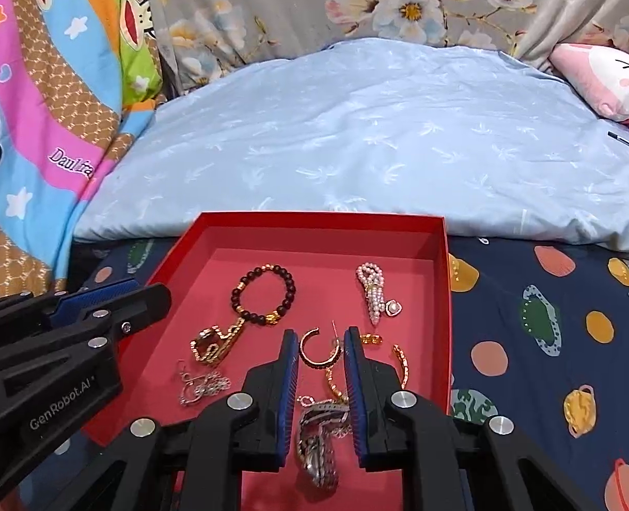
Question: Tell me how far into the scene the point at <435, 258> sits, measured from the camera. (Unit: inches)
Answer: Maybe 10.6 in.

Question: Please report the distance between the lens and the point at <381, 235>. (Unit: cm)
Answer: Close to 28.0 cm.

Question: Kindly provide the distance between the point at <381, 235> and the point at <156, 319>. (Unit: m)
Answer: Looks like 0.200 m.

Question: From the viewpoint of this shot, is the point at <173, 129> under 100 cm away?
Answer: Yes.

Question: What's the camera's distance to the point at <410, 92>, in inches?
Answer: The camera is 22.6 in from the point at <410, 92>.

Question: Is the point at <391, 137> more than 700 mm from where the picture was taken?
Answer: No.

